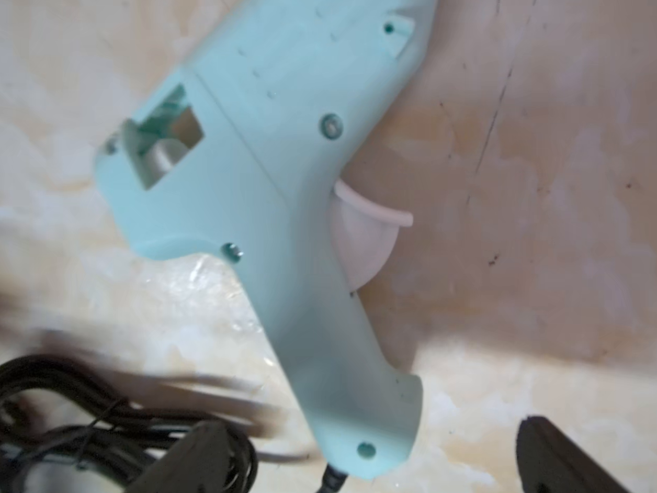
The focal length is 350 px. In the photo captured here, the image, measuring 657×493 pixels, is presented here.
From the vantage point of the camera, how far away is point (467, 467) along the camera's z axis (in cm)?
13.8

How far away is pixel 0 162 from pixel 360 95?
12.5 centimetres

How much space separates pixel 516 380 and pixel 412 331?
0.141 feet

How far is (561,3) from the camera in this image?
0.291 ft

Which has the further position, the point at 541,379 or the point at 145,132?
the point at 541,379

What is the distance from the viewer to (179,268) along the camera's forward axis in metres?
0.131

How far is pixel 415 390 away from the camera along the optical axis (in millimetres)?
108

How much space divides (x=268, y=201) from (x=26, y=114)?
9.3 centimetres

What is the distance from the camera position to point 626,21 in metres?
0.087

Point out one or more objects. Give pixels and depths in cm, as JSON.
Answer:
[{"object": "pale teal glue gun", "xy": [275, 156], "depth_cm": 8.3}]

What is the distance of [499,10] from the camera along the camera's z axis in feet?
0.300

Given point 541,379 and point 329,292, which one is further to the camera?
point 541,379

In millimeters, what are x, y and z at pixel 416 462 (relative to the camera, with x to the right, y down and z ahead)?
(37, 83, 141)

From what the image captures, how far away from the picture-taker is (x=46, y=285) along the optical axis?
141 millimetres

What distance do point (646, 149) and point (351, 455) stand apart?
120 millimetres

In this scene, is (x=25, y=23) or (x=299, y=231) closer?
(x=299, y=231)

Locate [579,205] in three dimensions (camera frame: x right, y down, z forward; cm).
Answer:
(7.9, -1.2, 10.2)

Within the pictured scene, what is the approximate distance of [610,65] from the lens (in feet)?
0.297
